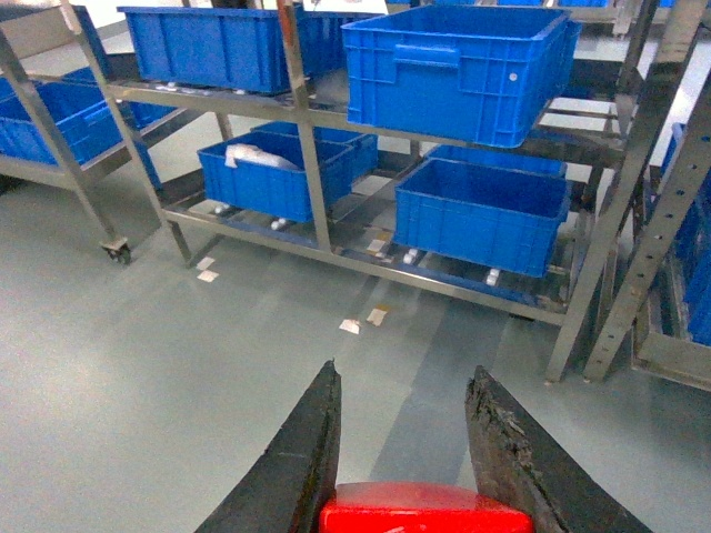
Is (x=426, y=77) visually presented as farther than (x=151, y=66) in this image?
No

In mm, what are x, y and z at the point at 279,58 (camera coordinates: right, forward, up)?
(-199, 1060, 527)

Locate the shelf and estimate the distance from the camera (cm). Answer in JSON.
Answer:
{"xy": [301, 111], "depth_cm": 99.9}

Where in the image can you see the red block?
(428, 510)

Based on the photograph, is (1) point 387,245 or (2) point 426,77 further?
(1) point 387,245

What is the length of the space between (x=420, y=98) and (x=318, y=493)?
765 mm

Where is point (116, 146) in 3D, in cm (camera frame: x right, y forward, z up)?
(-89.3, 160.4, 47.8)

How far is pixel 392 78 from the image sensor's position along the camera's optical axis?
0.75 metres

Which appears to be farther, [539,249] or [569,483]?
[539,249]

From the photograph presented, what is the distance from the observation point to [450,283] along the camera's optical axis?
1.14 m

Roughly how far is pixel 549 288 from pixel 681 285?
312 mm

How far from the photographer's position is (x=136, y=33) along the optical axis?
115.5 cm

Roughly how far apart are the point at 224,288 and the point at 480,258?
896 mm

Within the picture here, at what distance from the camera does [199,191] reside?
1621mm

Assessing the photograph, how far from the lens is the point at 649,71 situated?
0.70 m

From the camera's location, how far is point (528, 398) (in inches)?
46.28

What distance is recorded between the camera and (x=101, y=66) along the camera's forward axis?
3.917 feet

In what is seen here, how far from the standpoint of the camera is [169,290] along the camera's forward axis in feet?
5.22

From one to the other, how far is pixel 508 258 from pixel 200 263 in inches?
44.47
